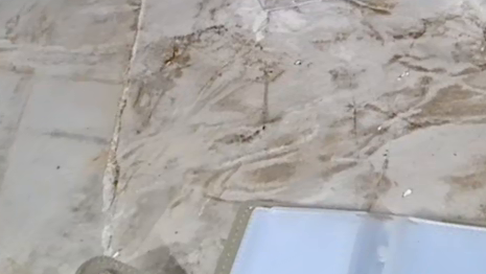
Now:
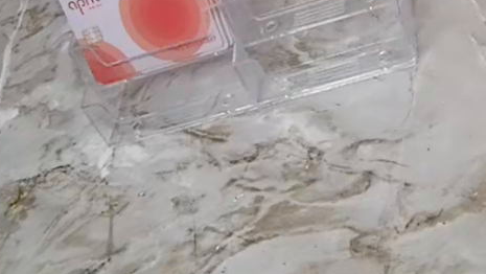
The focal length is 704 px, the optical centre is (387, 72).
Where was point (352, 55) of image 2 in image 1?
out of view
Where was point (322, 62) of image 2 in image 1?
out of view
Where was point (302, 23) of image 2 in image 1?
out of view
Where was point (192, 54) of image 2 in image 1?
out of view
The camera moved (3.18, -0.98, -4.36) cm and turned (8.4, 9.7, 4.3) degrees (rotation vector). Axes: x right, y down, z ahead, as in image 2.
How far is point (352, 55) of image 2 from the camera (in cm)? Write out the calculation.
In image 1: out of view, so can't triangulate
Depth ≈ 41.1 cm
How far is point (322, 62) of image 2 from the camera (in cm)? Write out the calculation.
In image 1: out of view, so can't triangulate
Depth ≈ 41.6 cm
